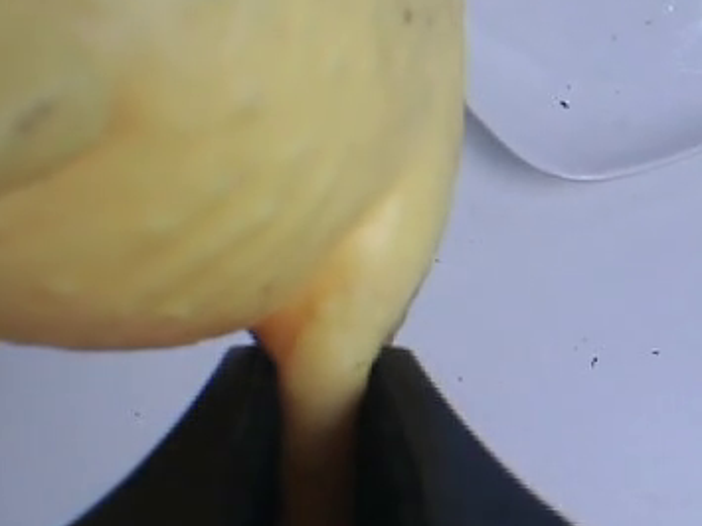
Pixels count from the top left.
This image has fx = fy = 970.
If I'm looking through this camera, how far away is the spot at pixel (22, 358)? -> Approximately 13.8 in.
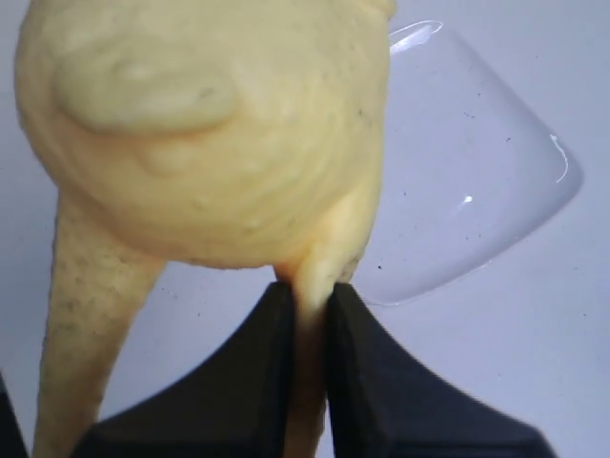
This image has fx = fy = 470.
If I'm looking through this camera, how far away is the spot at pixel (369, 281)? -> Approximately 14.6 in.
